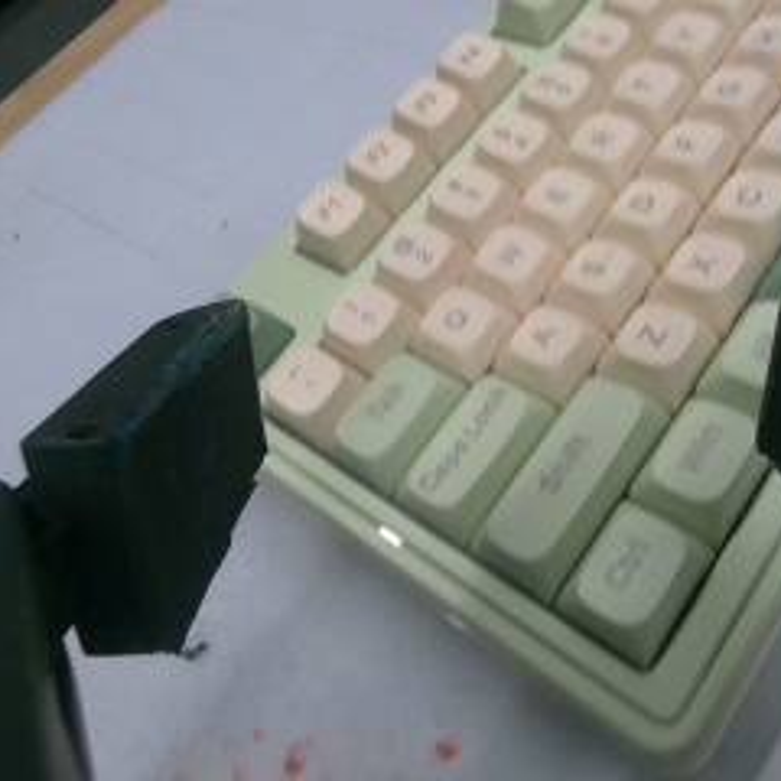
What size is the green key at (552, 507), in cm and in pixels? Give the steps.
Actual size ≈ 3.9 cm
Endpoints: (508, 575), (631, 391)
Size in pixels = √((631 − 508)² + (575 − 391)²) = 221 px
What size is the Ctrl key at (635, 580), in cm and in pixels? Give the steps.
Actual size ≈ 2.1 cm
Endpoints: (599, 639), (670, 526)
Size in pixels = √((670 − 599)² + (639 − 526)²) = 133 px
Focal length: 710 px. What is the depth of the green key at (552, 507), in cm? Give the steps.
Distance from the camera = focal length × actual size ÷ size in pixels = 710 × 3.9 ÷ 221 = 12.5 cm
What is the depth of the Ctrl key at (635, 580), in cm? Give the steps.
Distance from the camera = focal length × actual size ÷ size in pixels = 710 × 2.1 ÷ 133 = 11.2 cm
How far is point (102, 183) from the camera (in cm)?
28.3
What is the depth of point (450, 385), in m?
0.14
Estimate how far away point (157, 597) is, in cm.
7.5
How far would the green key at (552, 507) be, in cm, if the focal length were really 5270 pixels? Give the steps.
Distance from the camera = focal length × actual size ÷ size in pixels = 5270 × 3.9 ÷ 221 = 93.0 cm
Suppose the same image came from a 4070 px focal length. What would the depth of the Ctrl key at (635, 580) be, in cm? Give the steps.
Distance from the camera = focal length × actual size ÷ size in pixels = 4070 × 2.1 ÷ 133 = 64.3 cm
